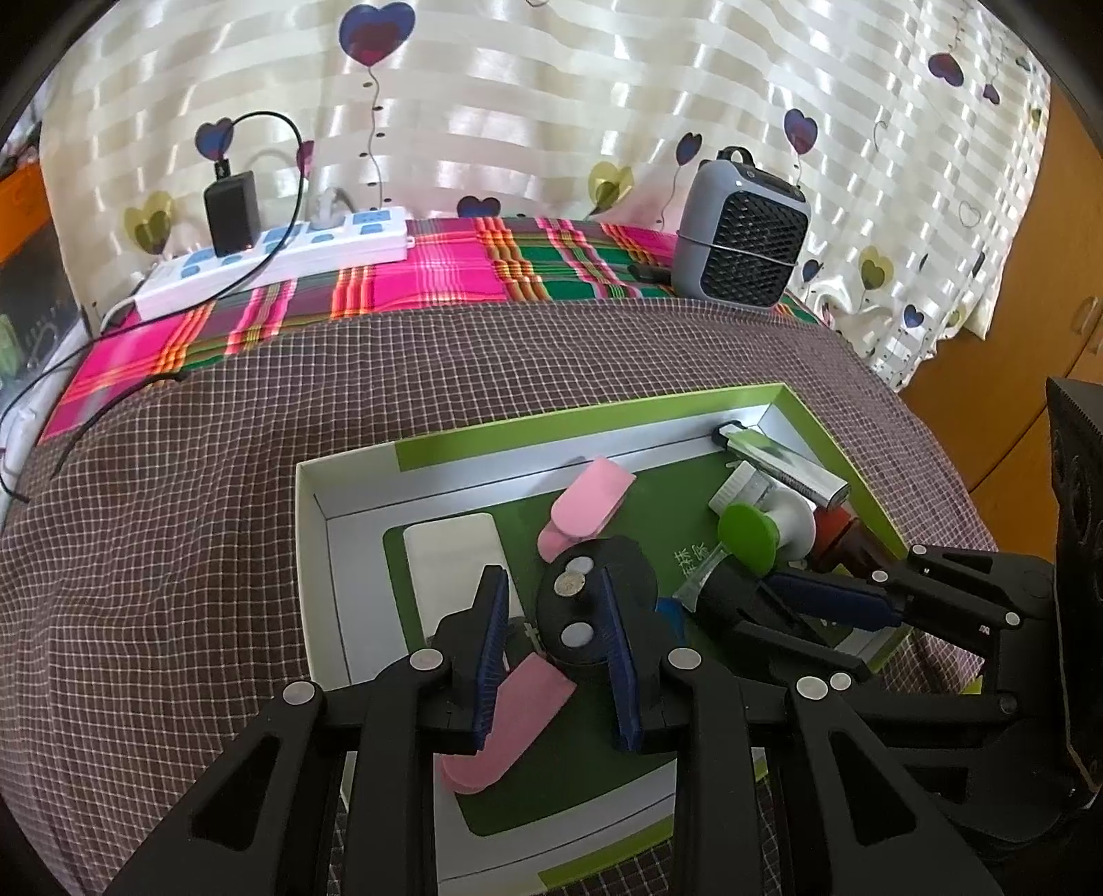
> Does the white power strip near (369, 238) lie within pixel columns width / 2 to width?
no
> Which direction, right or left in the image, do you nudge the white power strip to move it farther from the pink clip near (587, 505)?
left
> Would an on-camera flash light the white power strip less strongly than the pink clip?
yes
> In the OpenGL convention, where the camera looks down the negative z axis, which object has a z value nearer to zero, the pink clip or the white power strip?
the pink clip
